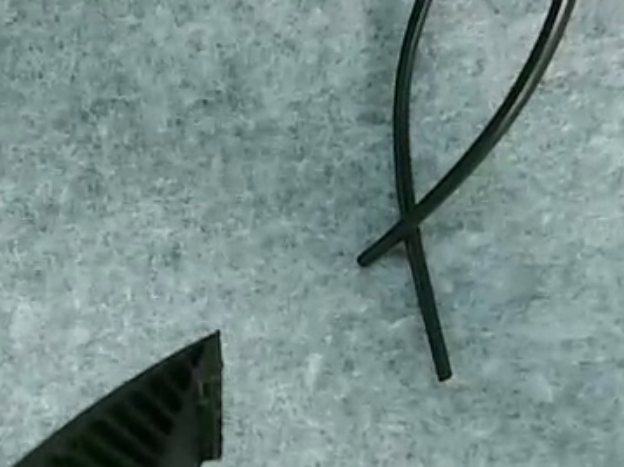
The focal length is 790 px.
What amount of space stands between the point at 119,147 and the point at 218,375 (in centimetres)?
7.7

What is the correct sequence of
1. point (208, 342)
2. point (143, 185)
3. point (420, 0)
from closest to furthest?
point (208, 342) → point (420, 0) → point (143, 185)

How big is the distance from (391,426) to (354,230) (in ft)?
0.18

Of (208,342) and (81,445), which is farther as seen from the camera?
(208,342)

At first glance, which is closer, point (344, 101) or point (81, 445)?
point (81, 445)

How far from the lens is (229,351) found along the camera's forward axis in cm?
19.9

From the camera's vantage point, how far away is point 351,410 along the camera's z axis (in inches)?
8.05

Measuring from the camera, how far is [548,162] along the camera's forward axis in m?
0.19

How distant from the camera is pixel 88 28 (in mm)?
175

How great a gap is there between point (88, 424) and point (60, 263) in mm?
94

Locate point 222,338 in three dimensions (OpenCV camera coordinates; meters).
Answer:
(-0.023, 0.027, 0.198)

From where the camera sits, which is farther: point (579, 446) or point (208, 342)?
point (579, 446)

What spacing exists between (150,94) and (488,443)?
4.85 inches

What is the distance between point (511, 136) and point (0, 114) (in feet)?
0.39

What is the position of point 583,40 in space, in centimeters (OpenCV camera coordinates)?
(5.9, -4.2, 17.8)

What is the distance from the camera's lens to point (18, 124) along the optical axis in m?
0.18

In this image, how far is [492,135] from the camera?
0.16m

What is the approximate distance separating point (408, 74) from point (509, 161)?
1.29 inches

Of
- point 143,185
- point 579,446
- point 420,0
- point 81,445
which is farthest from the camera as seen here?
point 579,446

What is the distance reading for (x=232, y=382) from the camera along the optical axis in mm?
202

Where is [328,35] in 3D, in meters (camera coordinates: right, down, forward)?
(0.004, -0.044, 0.177)

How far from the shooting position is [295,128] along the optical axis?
18.3 cm

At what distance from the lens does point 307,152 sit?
18.4 centimetres
